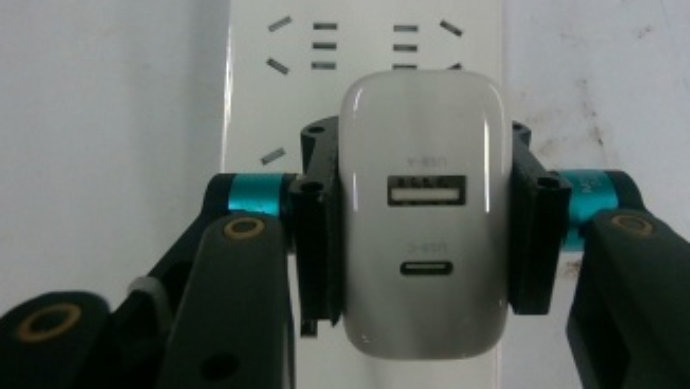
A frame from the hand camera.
The range from the camera to the white charger @ (424, 216) is 9 centimetres.
The range from the camera to the point at (458, 309) is 9 centimetres.
The range from the camera to the point at (394, 242) is 9 centimetres.
The range from the camera to the point at (17, 7) is 18 centimetres.
The range from the camera to the point at (352, 28) is 14 centimetres.
The range from the camera to the point at (540, 220) is 8 centimetres.
The estimated depth of the point at (386, 237) from the camera is 9 centimetres.
